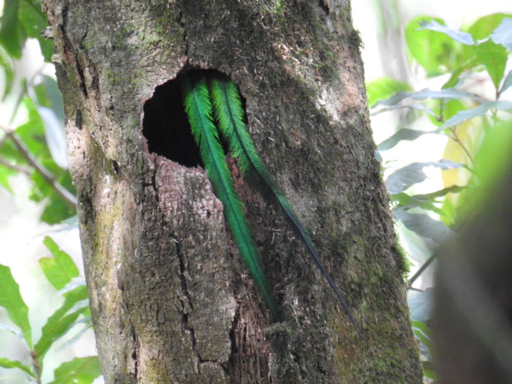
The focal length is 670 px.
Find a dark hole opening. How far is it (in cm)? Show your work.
Position in the image: (174, 122)
Edge pixels: (171, 159), (180, 72)
Size in pixels = √((180 - 171)² + (159 - 72)²) = 87 px
True size ≈ 10.0 cm
Depth = focal length × true size / size in pixels = 670 × 10.0 / 87 = 77.0 cm
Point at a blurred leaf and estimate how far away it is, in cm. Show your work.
Position in the image: (428, 95)
Edge pixels: (373, 105), (483, 99)
Size in pixels = √((483 - 373)² + (105 - 99)²) = 110 px
True size ≈ 13.3 cm
Depth = focal length × true size / size in pixels = 670 × 13.3 / 110 = 81.0 cm
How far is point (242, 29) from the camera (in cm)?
65.0
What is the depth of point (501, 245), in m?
0.41
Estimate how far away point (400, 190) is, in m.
0.78
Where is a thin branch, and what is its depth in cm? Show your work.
Position in the image: (42, 170)
Edge pixels: (5, 129), (75, 206)
Size in pixels = √((75 - 5)² + (206 - 129)²) = 104 px
True size ≈ 16.3 cm
Depth = focal length × true size / size in pixels = 670 × 16.3 / 104 = 105.0 cm
